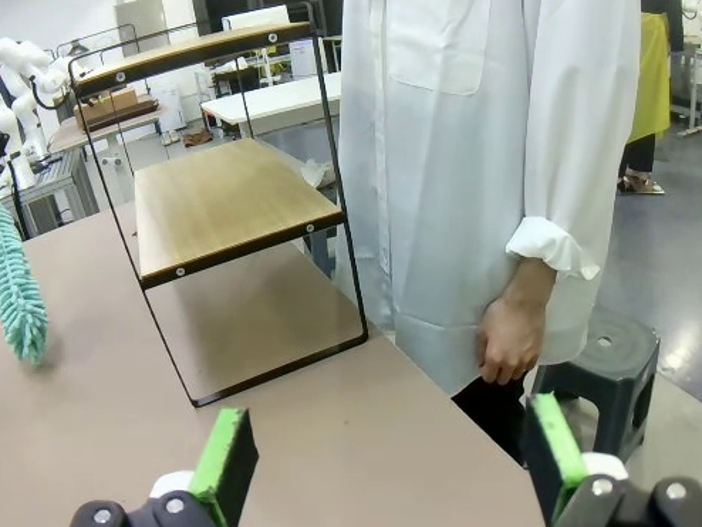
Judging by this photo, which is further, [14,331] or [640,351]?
[640,351]

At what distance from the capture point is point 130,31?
17.128ft

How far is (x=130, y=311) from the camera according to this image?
0.709 metres

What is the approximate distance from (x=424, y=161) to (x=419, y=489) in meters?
0.351

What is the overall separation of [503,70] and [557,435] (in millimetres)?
470

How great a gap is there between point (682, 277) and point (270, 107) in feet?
6.116

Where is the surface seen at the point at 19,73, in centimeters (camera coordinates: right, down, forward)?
(-163.4, -93.1, 202.3)

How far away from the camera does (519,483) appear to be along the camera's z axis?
14.90 inches

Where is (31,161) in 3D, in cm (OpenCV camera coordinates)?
(-163.2, -52.2, 223.3)

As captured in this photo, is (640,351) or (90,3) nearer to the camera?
(640,351)

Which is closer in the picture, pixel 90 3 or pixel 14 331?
pixel 14 331

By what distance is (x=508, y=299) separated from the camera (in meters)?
0.581

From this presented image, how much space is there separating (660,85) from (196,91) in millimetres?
4695

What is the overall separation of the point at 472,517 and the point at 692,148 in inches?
148.26

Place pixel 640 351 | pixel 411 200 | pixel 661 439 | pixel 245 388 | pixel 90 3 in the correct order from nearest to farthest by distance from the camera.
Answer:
pixel 245 388
pixel 411 200
pixel 640 351
pixel 661 439
pixel 90 3

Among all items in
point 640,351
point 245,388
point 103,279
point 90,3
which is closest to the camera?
point 245,388

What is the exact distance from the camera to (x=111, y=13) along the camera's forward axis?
5014 millimetres

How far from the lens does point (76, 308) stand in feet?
2.418

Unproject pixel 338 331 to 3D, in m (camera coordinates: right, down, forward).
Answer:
(-0.014, 0.081, 0.602)

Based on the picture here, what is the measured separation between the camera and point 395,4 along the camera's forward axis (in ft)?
1.744

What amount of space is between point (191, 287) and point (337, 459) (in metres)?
0.410

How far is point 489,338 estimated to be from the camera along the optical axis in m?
0.588

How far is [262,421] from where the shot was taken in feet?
1.601
